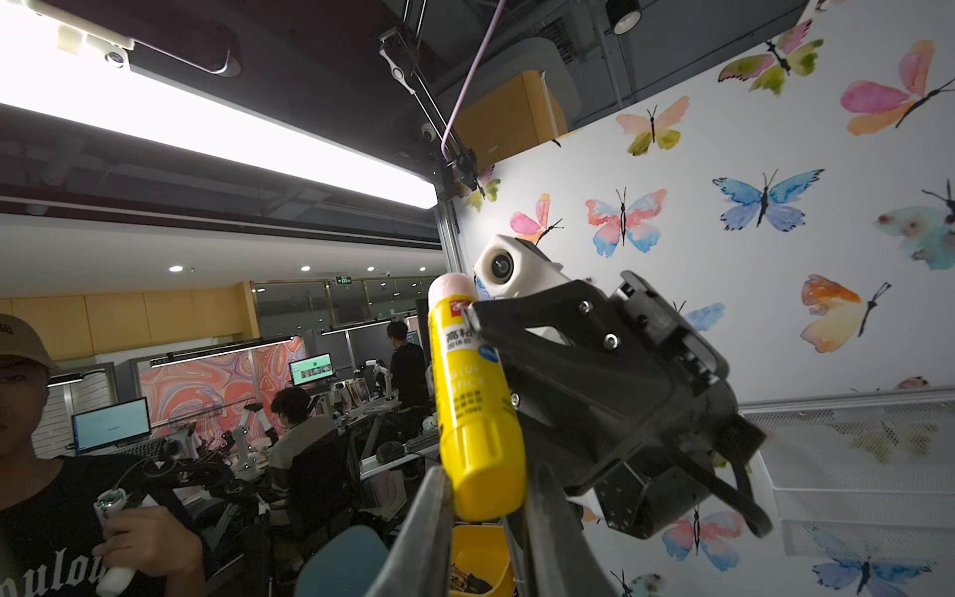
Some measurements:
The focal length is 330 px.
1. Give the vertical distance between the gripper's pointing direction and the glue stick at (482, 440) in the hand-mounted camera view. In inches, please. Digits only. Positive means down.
-0.6
